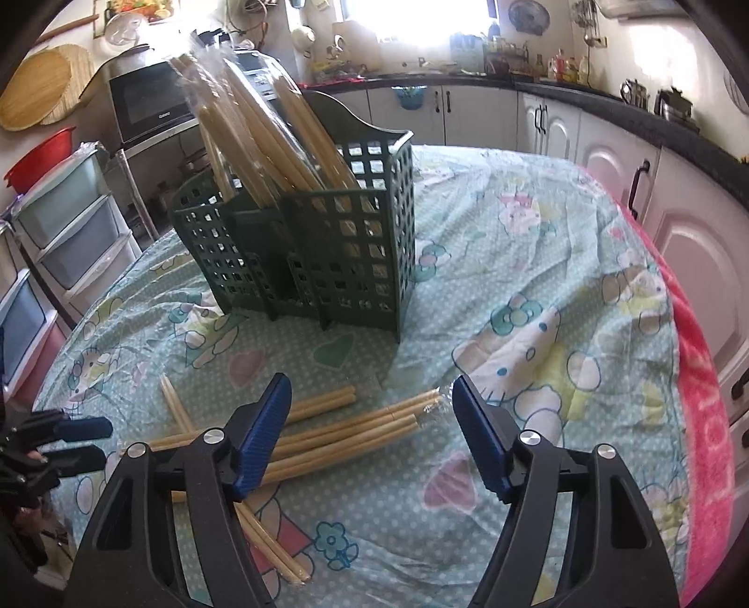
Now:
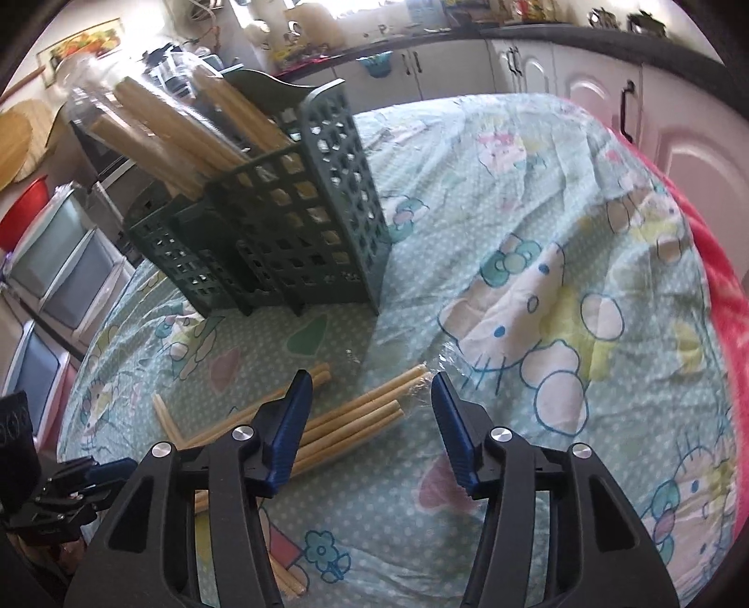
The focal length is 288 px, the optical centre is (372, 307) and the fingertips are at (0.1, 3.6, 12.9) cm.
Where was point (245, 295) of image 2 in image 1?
[275, 302]
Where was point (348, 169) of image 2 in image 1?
[404, 214]
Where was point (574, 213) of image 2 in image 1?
[574, 282]
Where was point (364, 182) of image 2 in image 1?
[410, 227]
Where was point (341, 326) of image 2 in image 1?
[366, 347]
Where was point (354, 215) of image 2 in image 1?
[401, 255]
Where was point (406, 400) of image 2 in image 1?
[421, 416]
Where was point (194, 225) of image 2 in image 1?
[251, 228]
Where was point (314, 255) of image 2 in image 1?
[359, 282]
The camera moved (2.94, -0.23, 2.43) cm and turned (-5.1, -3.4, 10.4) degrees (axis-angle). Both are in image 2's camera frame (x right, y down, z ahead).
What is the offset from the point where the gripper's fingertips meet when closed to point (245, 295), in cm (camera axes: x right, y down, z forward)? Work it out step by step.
Match in image 1: (275, 302)
Lens distortion: too large to triangulate
Depth ~ 19.8 cm
Right of the camera ~ -9.4 cm
Down from the camera ~ -0.9 cm
From the fingertips = (right, down, depth) - fingertips = (-9.4, -0.9, 19.8) - (0.1, 3.6, 12.9) = (-9.5, -4.5, 6.9) cm
Would closing now pinch that exact spot? no
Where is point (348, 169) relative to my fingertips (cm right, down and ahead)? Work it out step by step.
Match in image 1: (404, 214)
Lens distortion: small
Without the rotation = (404, 214) rotated by (5.1, 3.4, -10.4) degrees = (402, 178)
Parallax in x = 402 - 348 = 54 px
Pixels from centre = 402 - 372 = 30 px
Depth = (focal length * move right - pixels from centre * move ahead) / parallax = (288 * 2.94 - 30 * 2.43) / 54 = (846.72 - 72.9) / 54 = 773.82 / 54 = 14.3 cm
Right of the camera ~ -1.3 cm
Down from the camera ~ -7.5 cm
From the fingertips = (right, down, depth) - fingertips = (-1.3, -7.5, 14.3) - (0.1, 3.6, 12.9) = (-1.4, -11.1, 1.4) cm
Would closing now pinch that exact spot? no
